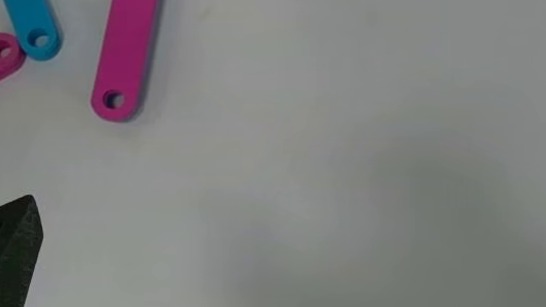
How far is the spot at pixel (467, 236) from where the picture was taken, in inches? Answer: 11.2 inches from the camera.
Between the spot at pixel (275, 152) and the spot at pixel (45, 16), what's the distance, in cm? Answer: roughly 12.4 centimetres
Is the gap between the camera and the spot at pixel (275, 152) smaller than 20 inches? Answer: Yep
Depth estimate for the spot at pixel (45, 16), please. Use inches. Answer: Around 12.5 inches.
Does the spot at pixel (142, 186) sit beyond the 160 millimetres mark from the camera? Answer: Yep
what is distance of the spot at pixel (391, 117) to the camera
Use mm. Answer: Its depth is about 305 millimetres.
